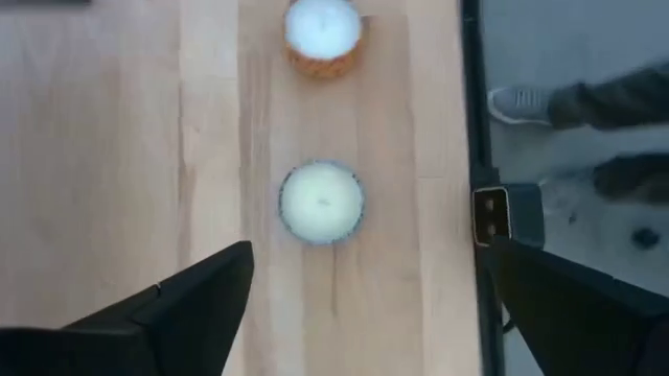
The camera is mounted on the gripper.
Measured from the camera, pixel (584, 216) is 40.4in away.
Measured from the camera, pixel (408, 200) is 10.6in away.
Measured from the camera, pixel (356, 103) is 10.8in away.
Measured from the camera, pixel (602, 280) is 2.9in away.
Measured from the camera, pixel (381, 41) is 11.0in away.
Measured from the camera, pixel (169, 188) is 10.2in away.
